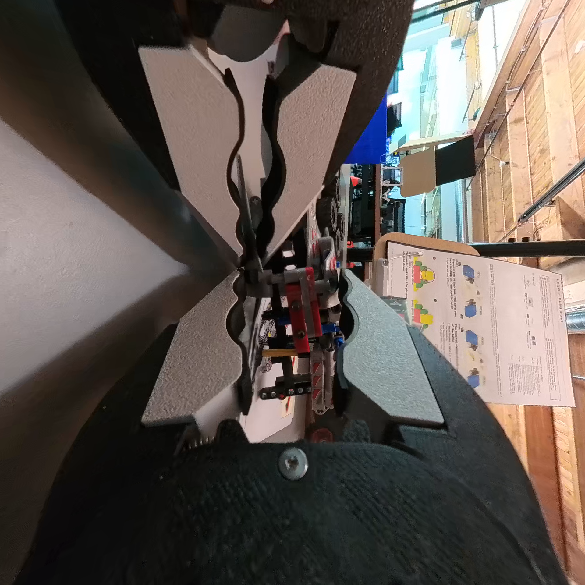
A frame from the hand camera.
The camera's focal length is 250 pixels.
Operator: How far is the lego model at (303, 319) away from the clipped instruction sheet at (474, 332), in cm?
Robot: Roughly 48.7 centimetres.
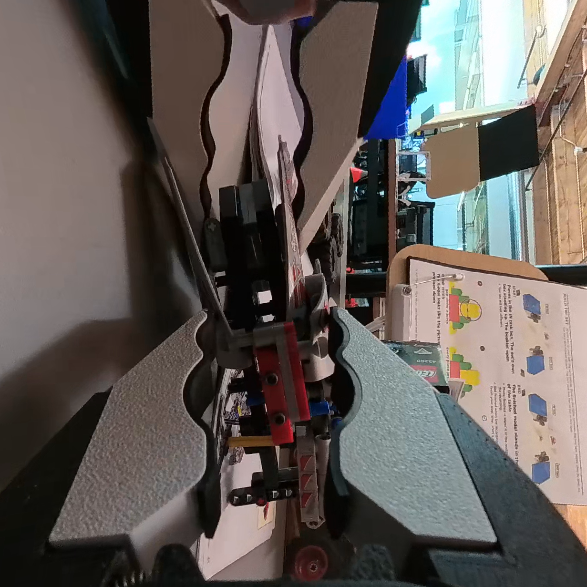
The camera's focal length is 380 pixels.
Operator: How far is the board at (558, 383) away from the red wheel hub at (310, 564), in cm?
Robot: Roughly 39.4 centimetres.
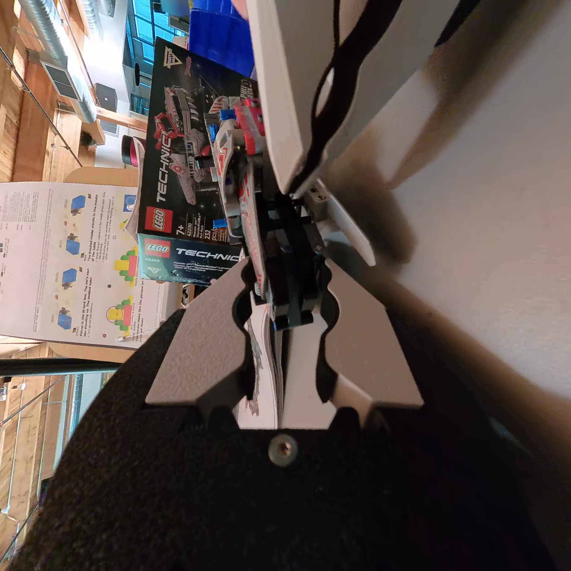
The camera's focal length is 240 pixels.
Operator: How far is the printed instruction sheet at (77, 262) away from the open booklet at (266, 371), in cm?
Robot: Roughly 42.5 centimetres.
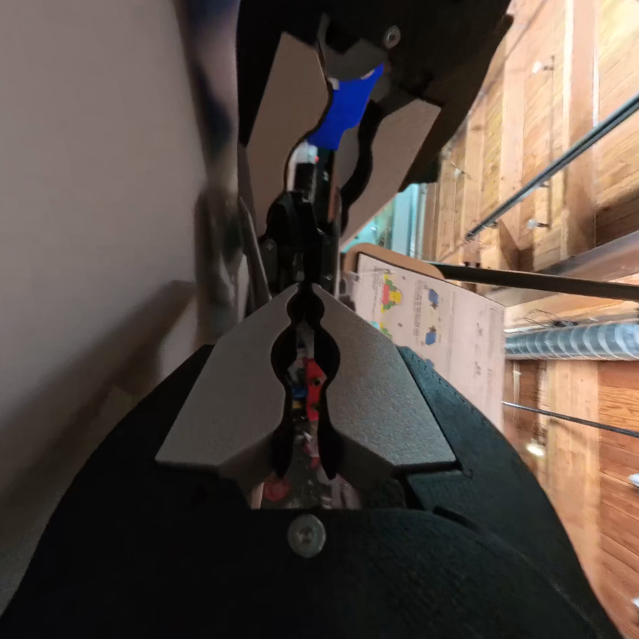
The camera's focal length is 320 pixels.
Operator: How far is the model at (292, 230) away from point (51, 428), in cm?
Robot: Roughly 13.1 centimetres.
